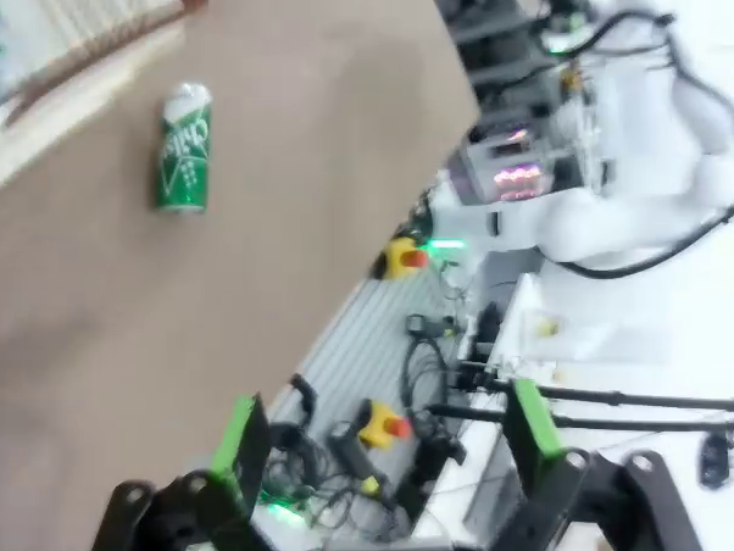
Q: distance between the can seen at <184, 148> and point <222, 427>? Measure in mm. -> About 313 millimeters.
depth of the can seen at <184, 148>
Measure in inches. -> It's roughly 15.5 inches from the lens.
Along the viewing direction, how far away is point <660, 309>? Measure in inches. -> That's 92.0 inches.
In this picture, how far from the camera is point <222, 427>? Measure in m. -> I'd estimate 0.477 meters.
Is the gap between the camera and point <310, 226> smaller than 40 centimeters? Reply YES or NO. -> NO
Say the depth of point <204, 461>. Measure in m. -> Approximately 0.453 meters.
